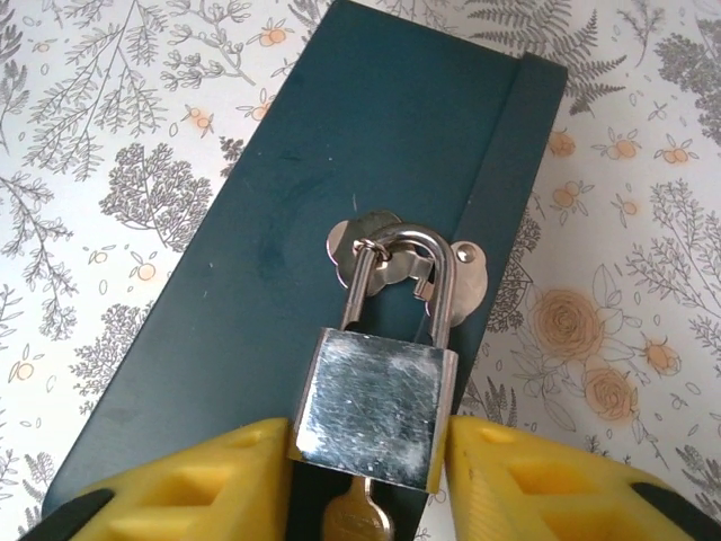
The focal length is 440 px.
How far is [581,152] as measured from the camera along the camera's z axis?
0.278m

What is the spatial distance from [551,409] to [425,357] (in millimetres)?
170

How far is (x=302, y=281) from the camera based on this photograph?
4.41 inches

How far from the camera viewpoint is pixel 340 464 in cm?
8.5

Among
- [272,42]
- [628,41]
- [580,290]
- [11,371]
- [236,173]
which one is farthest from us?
[628,41]

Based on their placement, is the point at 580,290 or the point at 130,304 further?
the point at 580,290

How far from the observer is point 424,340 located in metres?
0.109

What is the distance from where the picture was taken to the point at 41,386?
8.26 inches

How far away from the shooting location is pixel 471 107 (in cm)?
12.8

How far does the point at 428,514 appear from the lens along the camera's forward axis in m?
0.207

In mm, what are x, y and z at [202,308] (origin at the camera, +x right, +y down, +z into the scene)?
(-40, 9, 108)

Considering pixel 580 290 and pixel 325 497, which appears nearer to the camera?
pixel 325 497

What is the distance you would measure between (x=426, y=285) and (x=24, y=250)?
0.228 m

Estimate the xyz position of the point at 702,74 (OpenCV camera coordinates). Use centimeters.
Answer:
(23.9, -13.8, 30.7)

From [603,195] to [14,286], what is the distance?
33.5 centimetres

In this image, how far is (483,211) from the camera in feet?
0.384

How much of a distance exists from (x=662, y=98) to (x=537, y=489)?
1.063ft

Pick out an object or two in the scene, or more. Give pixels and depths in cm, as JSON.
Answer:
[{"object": "brass-coloured key", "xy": [358, 519], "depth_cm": 8.9}, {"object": "dark blue tin", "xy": [338, 147], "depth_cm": 12.3}, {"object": "silver padlock", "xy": [372, 411], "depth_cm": 8.7}]
